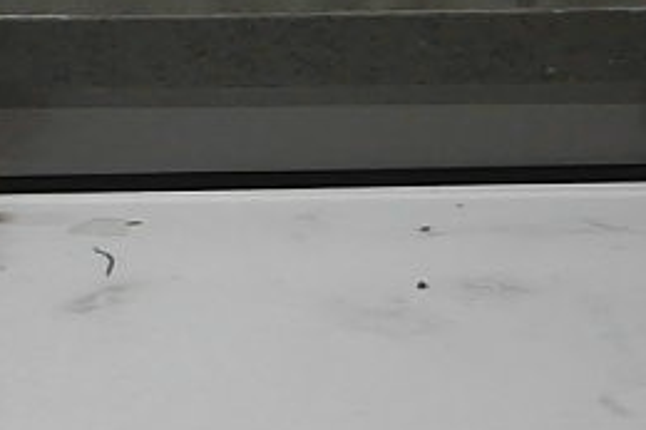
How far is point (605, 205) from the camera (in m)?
0.632
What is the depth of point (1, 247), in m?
0.594
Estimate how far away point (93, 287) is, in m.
0.554
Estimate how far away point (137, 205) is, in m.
0.639
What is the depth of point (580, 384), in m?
0.467
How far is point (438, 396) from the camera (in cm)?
46.2
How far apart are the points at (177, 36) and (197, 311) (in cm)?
16.4
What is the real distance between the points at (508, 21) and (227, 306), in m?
0.211
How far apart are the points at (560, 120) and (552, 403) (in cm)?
24.3
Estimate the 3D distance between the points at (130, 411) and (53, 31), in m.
0.250
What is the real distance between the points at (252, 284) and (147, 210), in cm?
10.7
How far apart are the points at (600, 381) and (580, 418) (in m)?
0.028
